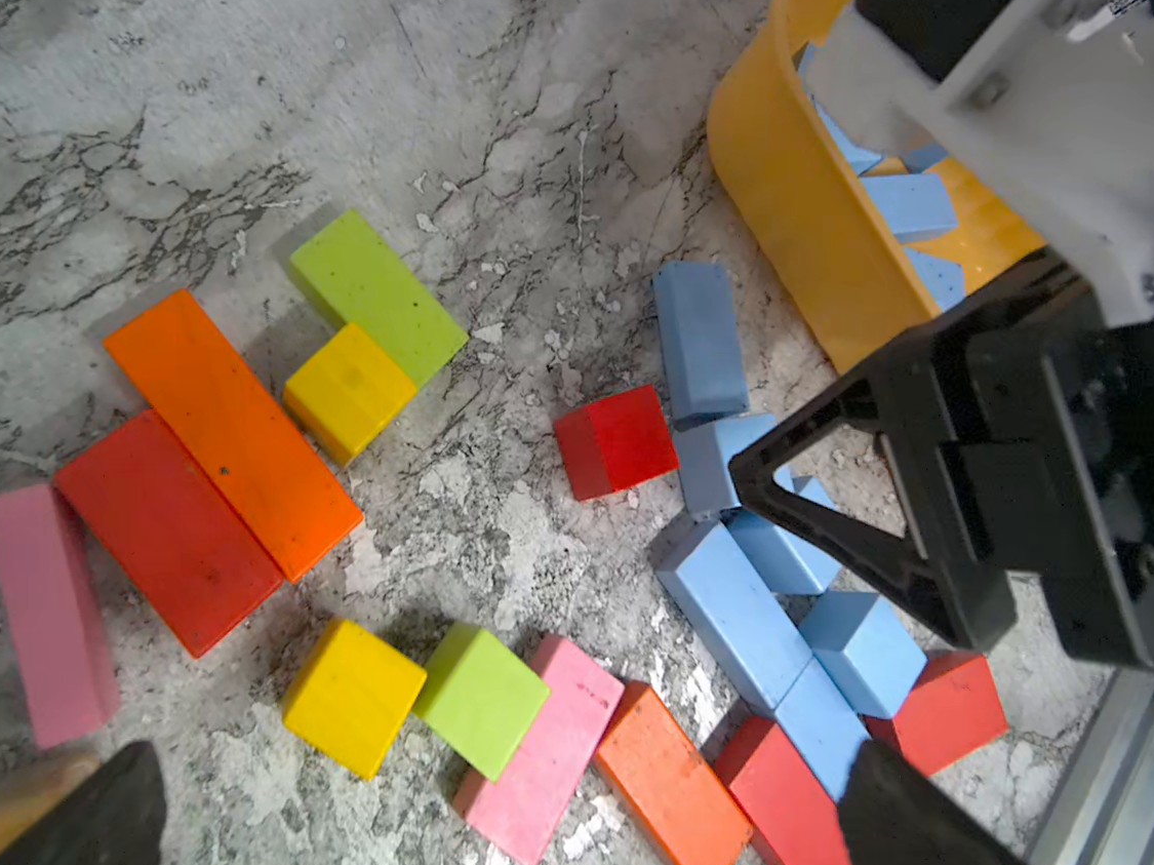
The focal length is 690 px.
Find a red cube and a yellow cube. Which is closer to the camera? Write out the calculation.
Red cube: at (617, 441), depth ~ 23.0 cm
Yellow cube: at (357, 685), depth ~ 18.7 cm
Comparison: 18.7 < 23.0
Closer to the camera: yellow cube
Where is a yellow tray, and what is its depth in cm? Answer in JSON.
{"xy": [849, 279], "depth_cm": 27.3}
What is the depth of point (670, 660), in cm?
25.1
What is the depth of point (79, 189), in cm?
21.9
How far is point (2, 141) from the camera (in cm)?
21.5
